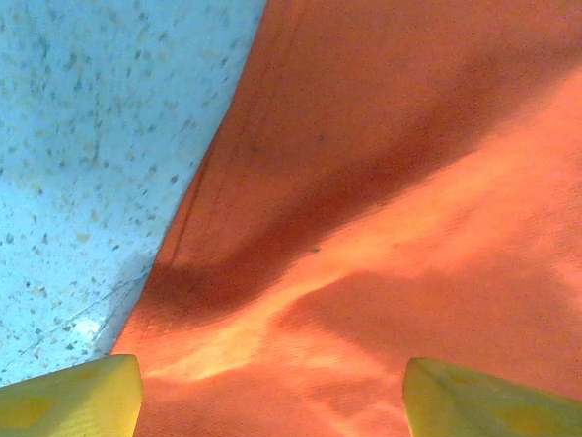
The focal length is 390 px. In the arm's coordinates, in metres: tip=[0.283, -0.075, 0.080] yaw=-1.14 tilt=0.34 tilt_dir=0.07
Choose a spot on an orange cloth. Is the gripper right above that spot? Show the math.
Orange cloth: at (379, 214)
Where the gripper would land: (253, 297)
Offset right in the picture ≈ 0.052 m
Offset up in the picture ≈ 0.032 m
Picture right, in the arm's axes = (cos(yaw), sin(yaw)) = (cos(-1.14), sin(-1.14)) = (0.418, -0.909)
Picture up, in the arm's axes = (-sin(yaw), cos(yaw)) = (0.909, 0.418)
Move = offset right * picture right + offset up * picture up = 0.052 * (0.418, -0.909) + 0.032 * (0.909, 0.418) = (0.051, -0.034) m
New position = tip + move = (0.283, -0.075) + (0.051, -0.034) = (0.334, -0.109) m
Distance to move = sqrt(0.051^2 + (-0.034)^2) = 0.061 m
Lined up (within 0.02 m)? 0.061 >= 0.02, so no
